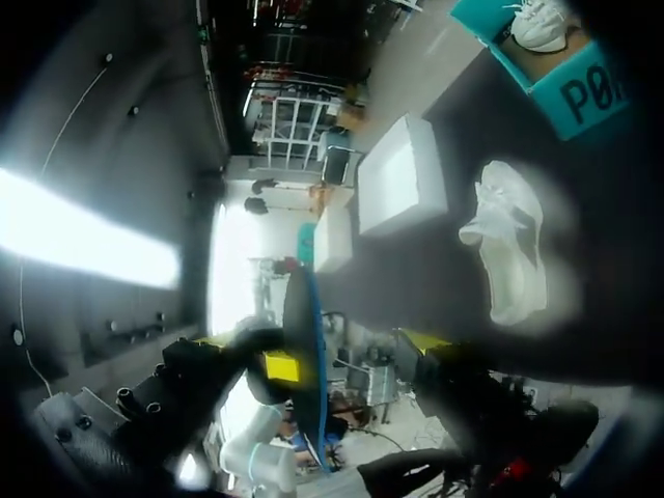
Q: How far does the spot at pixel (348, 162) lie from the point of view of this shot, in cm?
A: approximately 168.8cm
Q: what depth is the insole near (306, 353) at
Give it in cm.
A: approximately 15.3cm
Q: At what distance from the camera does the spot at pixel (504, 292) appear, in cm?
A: approximately 25.9cm
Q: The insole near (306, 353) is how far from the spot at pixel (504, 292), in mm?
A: approximately 319mm
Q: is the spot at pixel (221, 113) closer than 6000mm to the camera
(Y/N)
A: Y
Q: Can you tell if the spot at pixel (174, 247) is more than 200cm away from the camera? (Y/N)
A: Y
